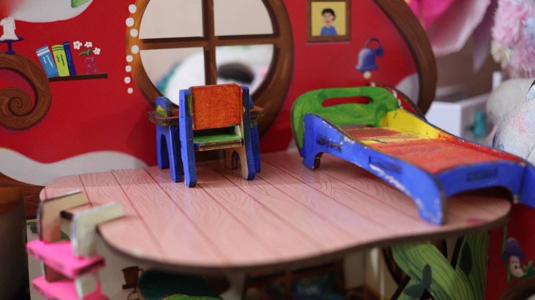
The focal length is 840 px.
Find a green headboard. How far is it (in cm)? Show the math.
Pixel: (343, 109)
Opposite edges: (291, 115), (397, 100)
Apparent span = √((397 − 291)² + (115 − 100)²) = 107 px
Physical span ≈ 8.3 cm
Distance = focal length × physical span / apparent span = 840 × 8.3 / 107 = 65.2 cm
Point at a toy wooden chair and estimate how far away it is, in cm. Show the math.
Pixel: (215, 127)
Opposite edges: (209, 86), (229, 167)
Apparent span = √((229 − 209)² + (167 − 86)²) = 83 px
Physical span ≈ 5.8 cm
Distance = focal length × physical span / apparent span = 840 × 5.8 / 83 = 58.7 cm
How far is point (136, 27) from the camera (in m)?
0.62
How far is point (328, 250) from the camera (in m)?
0.48
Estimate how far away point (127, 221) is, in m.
0.52
